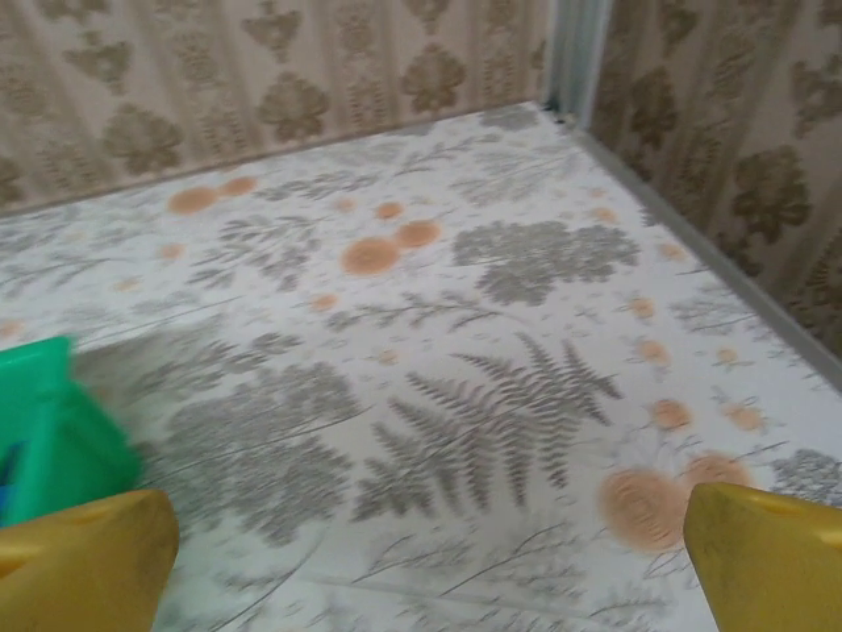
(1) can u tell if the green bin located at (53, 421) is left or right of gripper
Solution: Left.
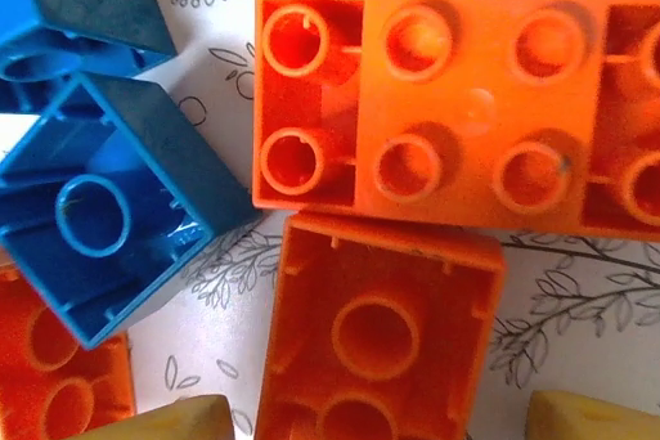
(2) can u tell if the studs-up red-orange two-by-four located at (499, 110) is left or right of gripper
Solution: Right.
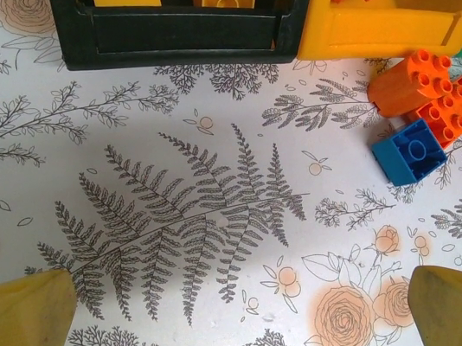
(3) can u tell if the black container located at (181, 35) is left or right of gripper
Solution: Left.
